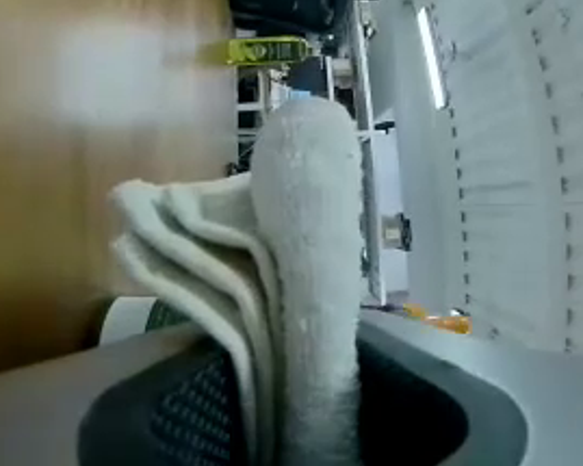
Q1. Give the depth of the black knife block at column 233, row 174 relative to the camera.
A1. Not visible.

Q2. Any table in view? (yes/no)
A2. Yes.

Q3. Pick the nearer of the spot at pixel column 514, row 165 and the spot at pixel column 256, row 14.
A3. The spot at pixel column 256, row 14.

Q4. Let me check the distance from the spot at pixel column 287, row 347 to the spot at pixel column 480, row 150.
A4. Approx. 3907 mm.

